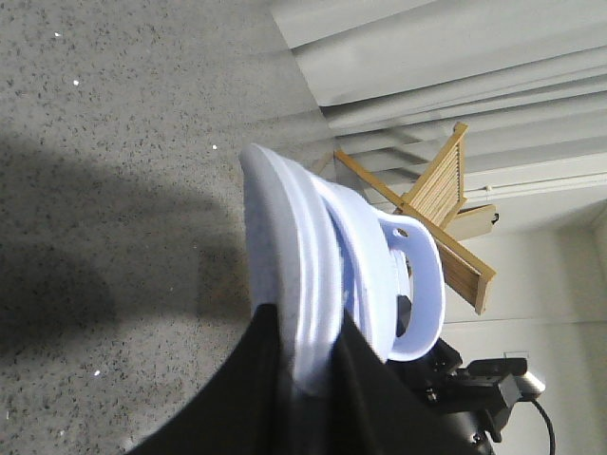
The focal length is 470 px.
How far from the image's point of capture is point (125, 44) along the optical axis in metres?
0.330

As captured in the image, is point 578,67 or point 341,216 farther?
point 578,67

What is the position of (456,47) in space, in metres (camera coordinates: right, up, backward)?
(0.252, 0.298, -0.767)

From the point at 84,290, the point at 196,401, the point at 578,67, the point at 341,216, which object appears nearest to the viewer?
the point at 196,401

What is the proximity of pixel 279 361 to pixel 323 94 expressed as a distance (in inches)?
32.09

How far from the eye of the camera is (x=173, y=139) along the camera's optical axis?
378mm

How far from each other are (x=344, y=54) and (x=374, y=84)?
10.6cm

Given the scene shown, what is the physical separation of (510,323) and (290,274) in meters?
1.798

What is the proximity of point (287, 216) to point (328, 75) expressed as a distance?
757 millimetres

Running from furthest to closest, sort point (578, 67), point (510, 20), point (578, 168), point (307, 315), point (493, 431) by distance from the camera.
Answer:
point (578, 168)
point (578, 67)
point (510, 20)
point (493, 431)
point (307, 315)

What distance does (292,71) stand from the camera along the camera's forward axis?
742 millimetres

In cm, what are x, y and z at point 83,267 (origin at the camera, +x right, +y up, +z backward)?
(-12.6, -2.3, -27.0)

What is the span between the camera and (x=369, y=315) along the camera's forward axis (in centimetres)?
15.2

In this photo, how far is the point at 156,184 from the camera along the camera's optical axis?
0.348 metres

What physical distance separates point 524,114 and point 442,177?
219 mm

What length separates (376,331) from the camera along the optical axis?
0.154 metres

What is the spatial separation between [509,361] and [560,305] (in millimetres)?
1432

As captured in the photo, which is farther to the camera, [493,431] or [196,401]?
[493,431]

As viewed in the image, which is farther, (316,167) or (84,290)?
(316,167)

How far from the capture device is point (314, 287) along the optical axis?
0.101 metres

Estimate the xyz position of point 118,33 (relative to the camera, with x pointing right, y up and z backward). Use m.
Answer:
(-0.128, 0.134, -0.322)

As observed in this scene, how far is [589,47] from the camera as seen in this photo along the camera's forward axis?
784 millimetres

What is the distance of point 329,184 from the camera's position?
6.08 inches
